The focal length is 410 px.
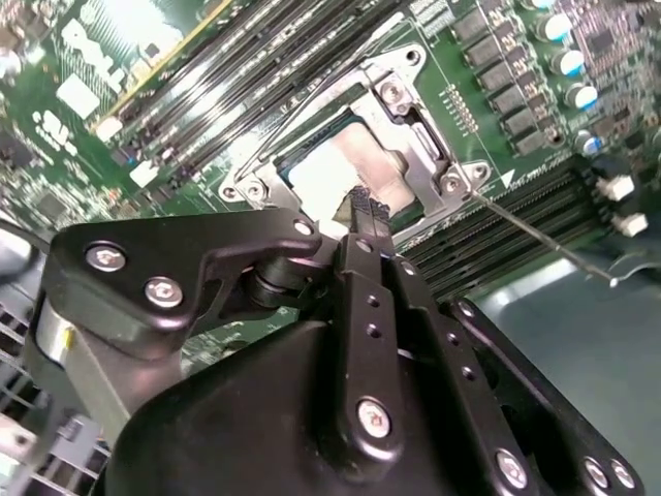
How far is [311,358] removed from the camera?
7.8cm

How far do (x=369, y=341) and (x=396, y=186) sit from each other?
0.343 feet

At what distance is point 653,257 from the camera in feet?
0.554

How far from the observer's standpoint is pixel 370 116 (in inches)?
6.10

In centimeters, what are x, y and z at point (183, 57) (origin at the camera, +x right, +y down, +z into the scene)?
(-5.5, -7.1, 15.3)

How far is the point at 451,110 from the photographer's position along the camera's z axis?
0.530 ft

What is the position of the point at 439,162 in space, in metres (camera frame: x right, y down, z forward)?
(0.046, -0.035, 0.170)

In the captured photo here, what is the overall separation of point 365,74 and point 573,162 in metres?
0.092

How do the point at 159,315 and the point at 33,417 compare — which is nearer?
the point at 159,315

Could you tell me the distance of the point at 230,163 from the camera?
175 millimetres

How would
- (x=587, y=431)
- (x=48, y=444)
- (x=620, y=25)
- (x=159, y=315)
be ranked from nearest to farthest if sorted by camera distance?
(x=159, y=315) → (x=587, y=431) → (x=620, y=25) → (x=48, y=444)

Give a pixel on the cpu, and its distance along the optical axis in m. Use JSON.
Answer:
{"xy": [336, 171], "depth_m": 0.168}

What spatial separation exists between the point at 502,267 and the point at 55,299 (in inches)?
7.23

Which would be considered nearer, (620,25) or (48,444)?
(620,25)

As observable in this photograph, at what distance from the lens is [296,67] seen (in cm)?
15.3

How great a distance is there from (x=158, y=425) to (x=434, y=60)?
14.9 cm

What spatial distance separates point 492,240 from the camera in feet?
0.622

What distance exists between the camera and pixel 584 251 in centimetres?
19.2
